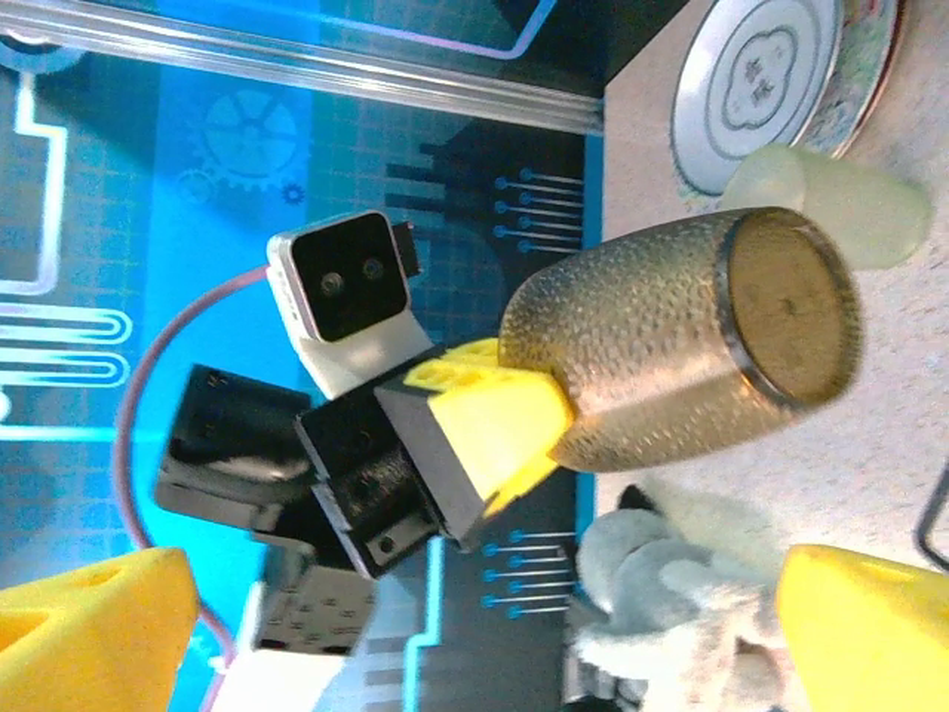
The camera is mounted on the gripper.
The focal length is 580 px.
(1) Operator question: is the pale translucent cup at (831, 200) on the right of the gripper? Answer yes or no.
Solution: Yes
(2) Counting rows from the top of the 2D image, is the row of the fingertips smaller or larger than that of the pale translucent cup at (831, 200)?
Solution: The row number is larger for the fingertips.
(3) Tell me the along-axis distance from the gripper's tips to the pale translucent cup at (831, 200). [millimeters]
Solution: About 285 mm along the axis.
